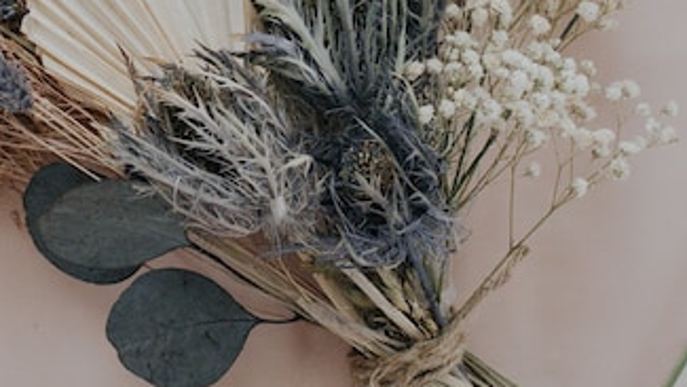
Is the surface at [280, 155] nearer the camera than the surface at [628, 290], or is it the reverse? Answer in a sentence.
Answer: Checking the surface at [280, 155] against the surface at [628, 290], the one with less depth is the surface at [280, 155].
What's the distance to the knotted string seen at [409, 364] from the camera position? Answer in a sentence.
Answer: The knotted string seen at [409, 364] sits 62.7cm from the camera.
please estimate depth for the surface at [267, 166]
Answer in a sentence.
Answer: The surface at [267, 166] sits 57.5cm from the camera.
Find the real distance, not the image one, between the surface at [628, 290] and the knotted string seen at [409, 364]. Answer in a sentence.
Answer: From the surface at [628, 290] to the knotted string seen at [409, 364] it is 9.3cm.
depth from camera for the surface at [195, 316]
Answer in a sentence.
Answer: The surface at [195, 316] appears at a camera distance of 64.1cm.
